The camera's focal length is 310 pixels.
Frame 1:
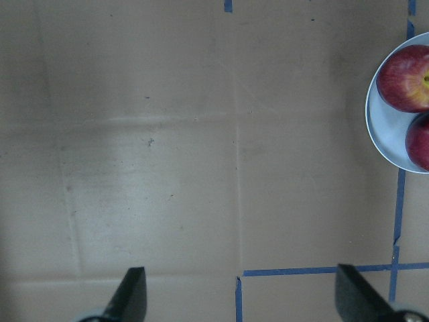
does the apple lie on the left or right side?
Right.
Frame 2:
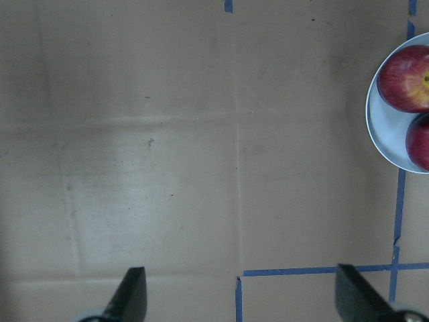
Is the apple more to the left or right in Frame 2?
Right.
